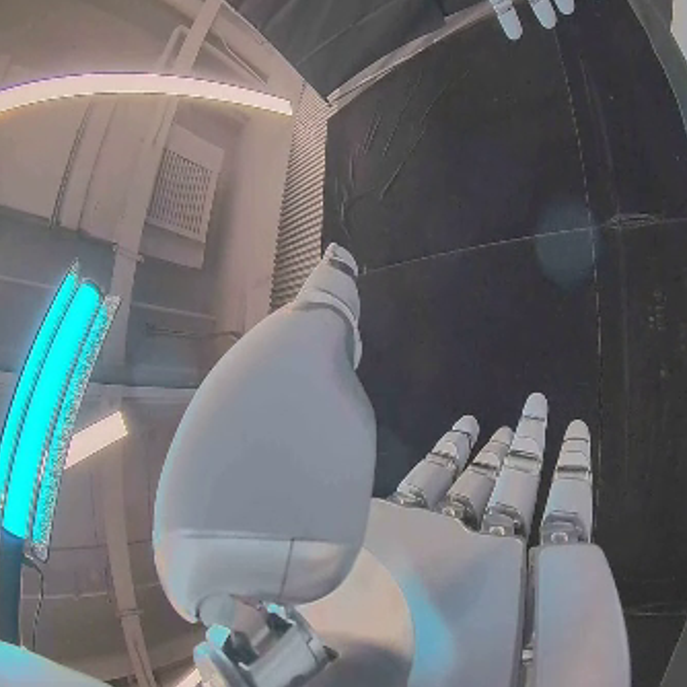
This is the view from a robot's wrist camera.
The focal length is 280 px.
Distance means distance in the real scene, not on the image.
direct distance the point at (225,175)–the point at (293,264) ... 1.0m
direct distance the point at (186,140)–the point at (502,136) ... 1.9m
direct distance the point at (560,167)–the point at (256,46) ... 2.5m
